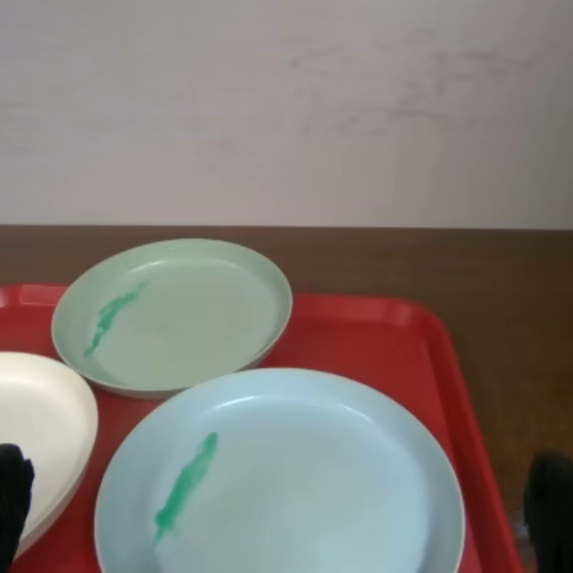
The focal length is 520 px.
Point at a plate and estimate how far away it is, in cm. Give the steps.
Pixel: (280, 474)
Endpoints: (108, 470), (452, 470)
Size in pixels = 452 - 108 = 344 px
Actual size ≈ 18.7 cm
Depth = focal length * actual size / size in pixels = 520 * 18.7 / 344 = 28.3 cm
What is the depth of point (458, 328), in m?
0.43
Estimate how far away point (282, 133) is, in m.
0.57
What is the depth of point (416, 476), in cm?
28.8
